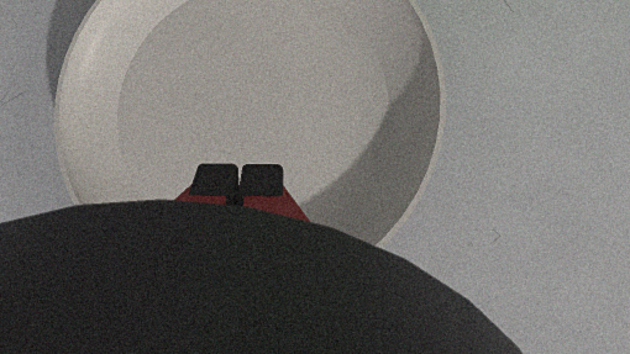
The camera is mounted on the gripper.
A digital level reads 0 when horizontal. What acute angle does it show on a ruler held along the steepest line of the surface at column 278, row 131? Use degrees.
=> 0
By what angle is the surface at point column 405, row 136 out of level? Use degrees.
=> 31
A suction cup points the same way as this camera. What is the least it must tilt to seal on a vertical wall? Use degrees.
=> 81
